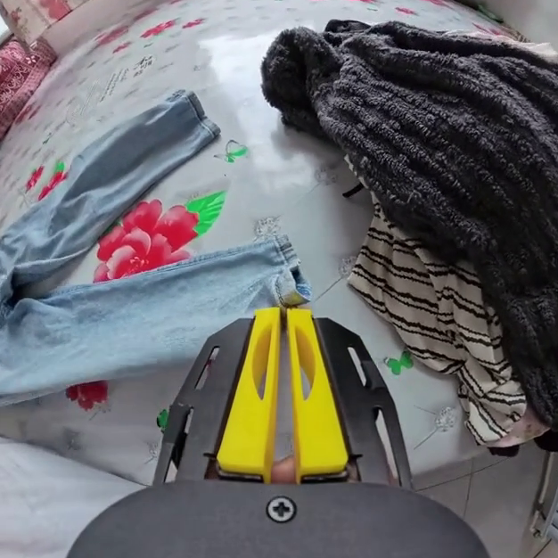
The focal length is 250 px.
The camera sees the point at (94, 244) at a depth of 35.3 centimetres.
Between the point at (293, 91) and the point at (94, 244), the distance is 38.8 centimetres.
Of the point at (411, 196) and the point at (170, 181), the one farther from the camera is the point at (170, 181).
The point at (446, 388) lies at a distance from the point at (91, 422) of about 50.4 centimetres.
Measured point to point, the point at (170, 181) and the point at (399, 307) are 36.8 centimetres apart.
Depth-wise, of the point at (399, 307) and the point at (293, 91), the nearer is the point at (399, 307).
